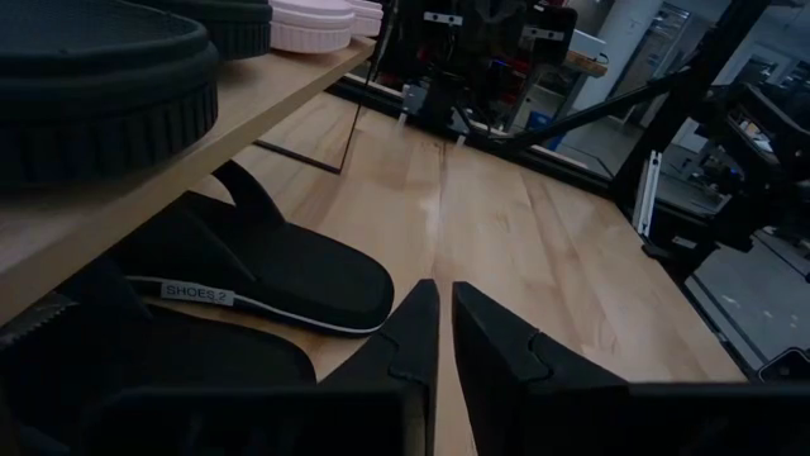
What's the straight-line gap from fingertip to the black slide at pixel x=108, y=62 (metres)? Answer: About 0.089 metres.
